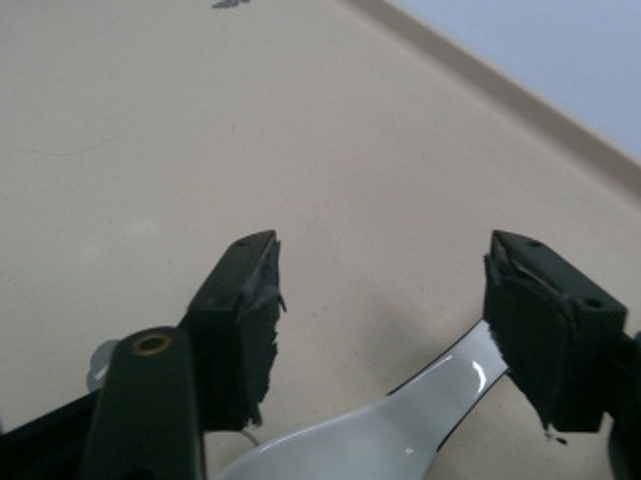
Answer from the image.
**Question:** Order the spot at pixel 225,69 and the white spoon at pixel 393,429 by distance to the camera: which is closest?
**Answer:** It looks like the white spoon at pixel 393,429 is nearer.

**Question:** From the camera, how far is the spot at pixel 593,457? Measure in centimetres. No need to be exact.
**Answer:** 12 cm.

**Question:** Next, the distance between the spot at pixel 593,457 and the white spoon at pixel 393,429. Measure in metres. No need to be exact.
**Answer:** Just about 0.06 m.

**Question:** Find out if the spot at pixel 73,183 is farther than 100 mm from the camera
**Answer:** yes

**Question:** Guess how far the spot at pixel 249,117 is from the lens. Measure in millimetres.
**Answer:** 189 mm, roughly.

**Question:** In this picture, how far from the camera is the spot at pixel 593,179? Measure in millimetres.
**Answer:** The camera is 161 mm from the spot at pixel 593,179.

